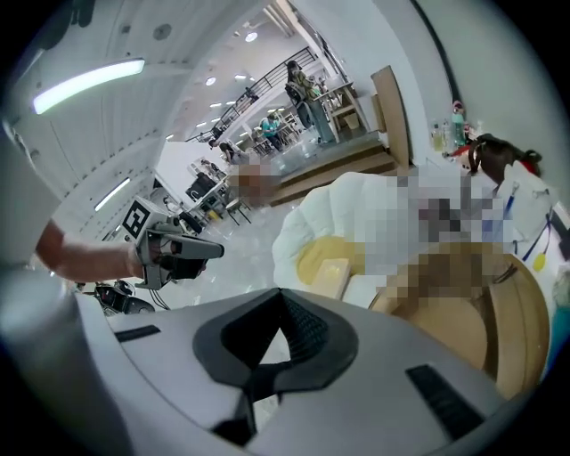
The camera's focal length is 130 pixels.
Input: The spot at pixel (353, 155) or the book at (331, 276), which one's closer?
Output: The book at (331, 276).
Input: Is the spot at pixel (166, 274) or the spot at pixel (232, 264) the nearer one?
Output: The spot at pixel (166, 274).
Input: distance from camera to the spot at pixel (176, 233)?
Output: 23.6cm.
Input: Based on this photo, what's the distance between the book at (331, 276) and the spot at pixel (350, 106)?
Output: 223.5cm.
Input: The spot at pixel (202, 265) is how far from the camera?
Output: 24.2cm.
Input: the depth at the spot at pixel (350, 106)?
Output: 144.8cm.
Input: Need depth of the spot at pixel (232, 238) from the camera.
Output: 222.2cm.
